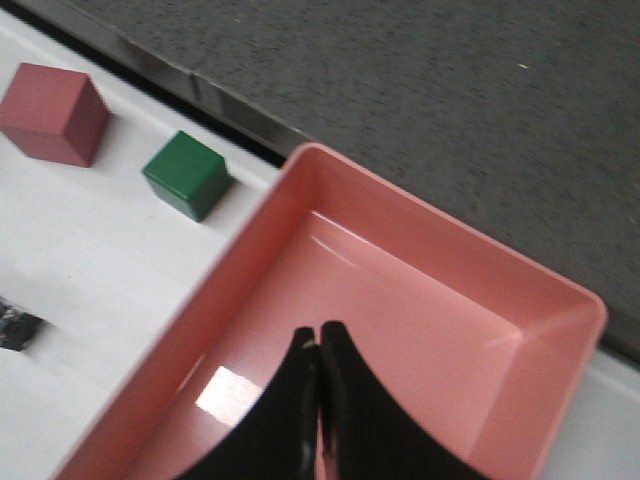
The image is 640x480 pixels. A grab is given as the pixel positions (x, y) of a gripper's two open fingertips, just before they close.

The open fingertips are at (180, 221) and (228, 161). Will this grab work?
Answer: Yes

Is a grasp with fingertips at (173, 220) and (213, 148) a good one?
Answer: Yes

